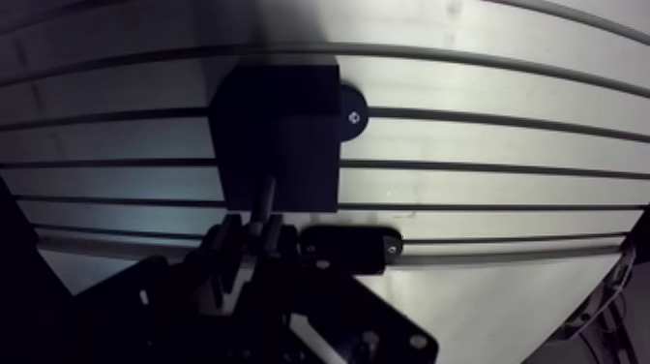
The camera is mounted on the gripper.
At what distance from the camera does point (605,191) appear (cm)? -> About 32.1 centimetres from the camera.
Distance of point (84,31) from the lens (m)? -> I'd say 0.219 metres.
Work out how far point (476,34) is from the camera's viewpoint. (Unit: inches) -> 8.9 inches, roughly.
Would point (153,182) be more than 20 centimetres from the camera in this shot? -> yes
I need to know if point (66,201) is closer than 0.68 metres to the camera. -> yes
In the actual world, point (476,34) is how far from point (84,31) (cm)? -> Straight line: 28.7 centimetres.
